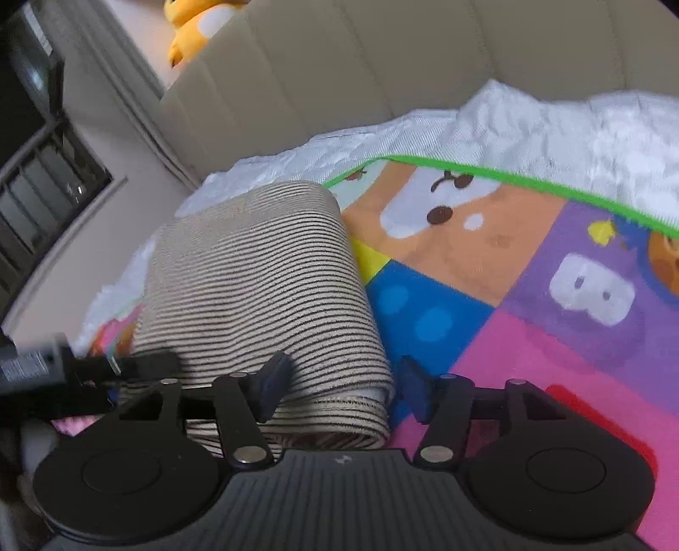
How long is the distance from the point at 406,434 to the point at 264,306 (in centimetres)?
8.7

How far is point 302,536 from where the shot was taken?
3.7 cm

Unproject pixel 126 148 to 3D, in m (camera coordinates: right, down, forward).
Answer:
(-1.191, -0.752, 1.311)

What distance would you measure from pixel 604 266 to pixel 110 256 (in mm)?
1867

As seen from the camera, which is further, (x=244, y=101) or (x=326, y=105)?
(x=244, y=101)

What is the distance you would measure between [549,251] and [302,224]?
14.5 cm

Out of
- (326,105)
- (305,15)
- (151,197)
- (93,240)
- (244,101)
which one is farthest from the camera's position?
(151,197)

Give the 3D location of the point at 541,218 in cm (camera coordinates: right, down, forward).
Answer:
(12.8, -4.4, 17.4)

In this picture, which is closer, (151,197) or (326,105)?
(326,105)

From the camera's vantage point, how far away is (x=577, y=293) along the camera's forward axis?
13.0 centimetres

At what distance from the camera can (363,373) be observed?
0.122 meters

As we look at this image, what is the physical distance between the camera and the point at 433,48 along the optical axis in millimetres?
325

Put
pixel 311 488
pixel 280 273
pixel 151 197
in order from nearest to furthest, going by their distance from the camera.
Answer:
1. pixel 311 488
2. pixel 280 273
3. pixel 151 197

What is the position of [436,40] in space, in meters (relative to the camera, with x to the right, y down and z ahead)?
(0.123, -0.327, 0.315)

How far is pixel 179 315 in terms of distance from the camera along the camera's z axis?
16.7cm

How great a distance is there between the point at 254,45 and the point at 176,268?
51.4 centimetres

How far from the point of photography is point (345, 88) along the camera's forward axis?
449 mm

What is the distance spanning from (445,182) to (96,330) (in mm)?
702

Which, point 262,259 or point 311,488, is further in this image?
point 262,259

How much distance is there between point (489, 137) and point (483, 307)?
21.5 centimetres

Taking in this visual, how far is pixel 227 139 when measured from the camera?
701 mm

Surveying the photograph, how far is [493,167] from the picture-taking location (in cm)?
24.2

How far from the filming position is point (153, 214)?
1.498 meters
